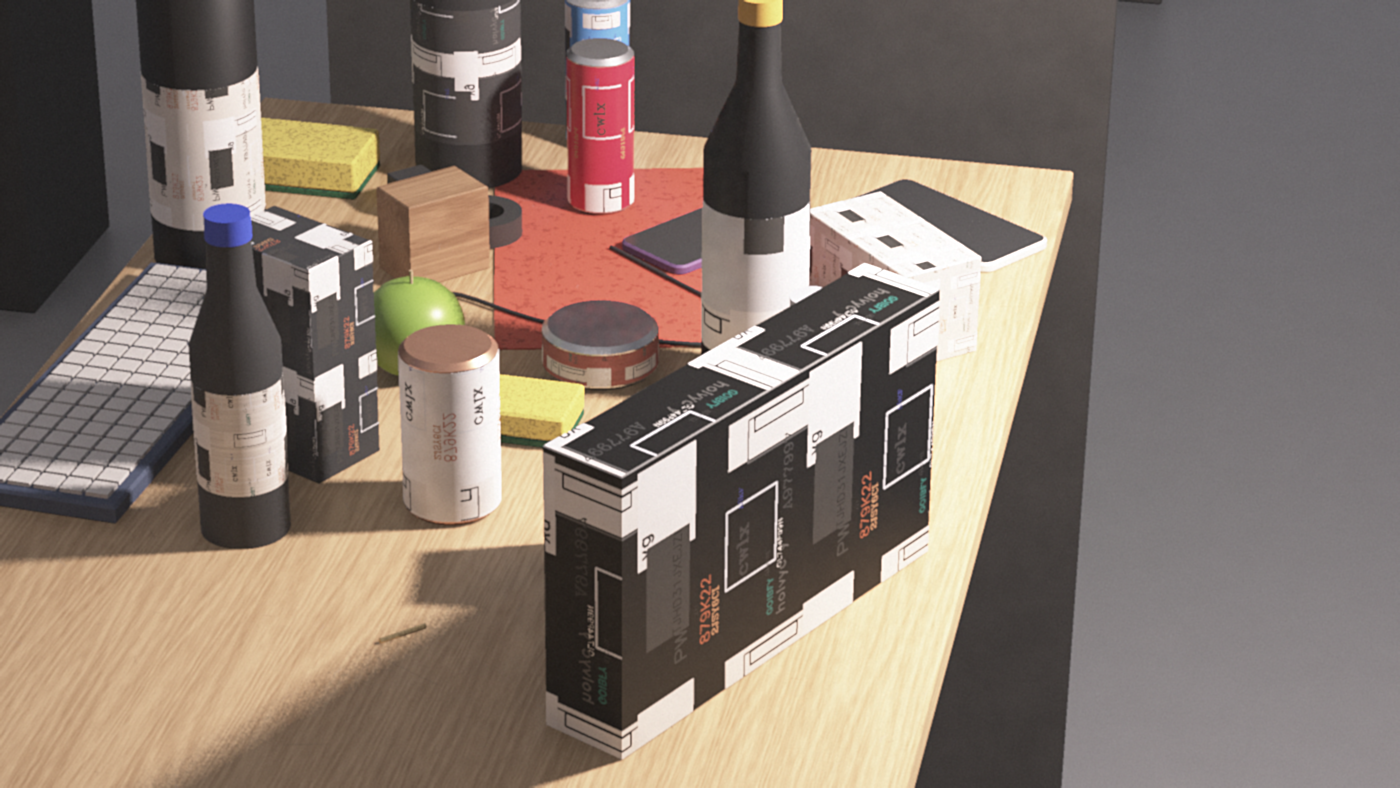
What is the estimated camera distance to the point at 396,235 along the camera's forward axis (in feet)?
8.512

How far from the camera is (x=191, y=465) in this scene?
2354 millimetres

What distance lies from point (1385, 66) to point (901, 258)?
9.114 ft

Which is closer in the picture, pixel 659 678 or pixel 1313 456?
pixel 659 678

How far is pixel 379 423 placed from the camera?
2.410 metres

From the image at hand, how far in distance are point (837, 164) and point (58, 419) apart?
743 millimetres

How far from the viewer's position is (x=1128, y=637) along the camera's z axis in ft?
11.983

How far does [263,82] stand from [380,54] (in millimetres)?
1897

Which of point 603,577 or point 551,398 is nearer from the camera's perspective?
point 603,577

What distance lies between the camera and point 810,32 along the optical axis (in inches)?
119.36

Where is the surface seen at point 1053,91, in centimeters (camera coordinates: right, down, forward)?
(31.2, -26.7, 301.0)

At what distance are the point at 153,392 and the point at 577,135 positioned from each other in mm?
450

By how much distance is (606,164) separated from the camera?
269.5 centimetres

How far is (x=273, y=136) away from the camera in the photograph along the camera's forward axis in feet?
9.096

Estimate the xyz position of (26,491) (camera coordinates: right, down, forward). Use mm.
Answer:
(-453, 66, 2291)

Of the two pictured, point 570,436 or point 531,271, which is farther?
point 531,271

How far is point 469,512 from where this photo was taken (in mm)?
2278
